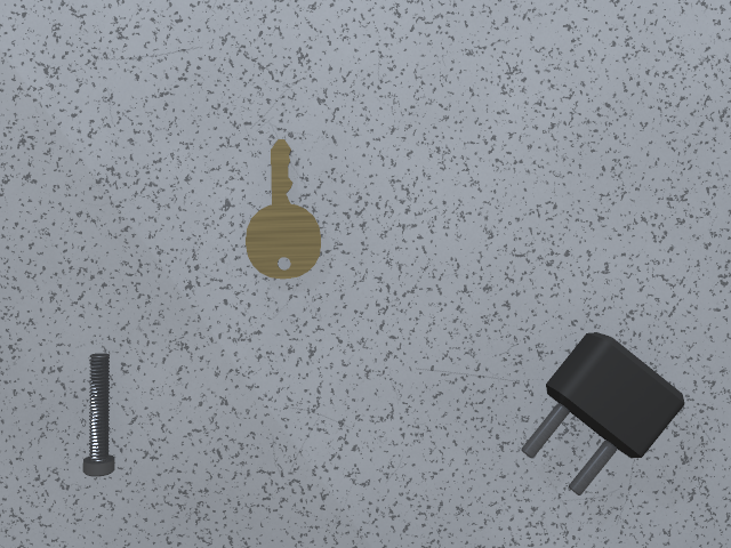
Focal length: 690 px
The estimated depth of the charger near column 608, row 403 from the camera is 209 mm.
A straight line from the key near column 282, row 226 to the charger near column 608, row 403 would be 110 mm long.
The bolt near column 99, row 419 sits 203 mm from the camera.
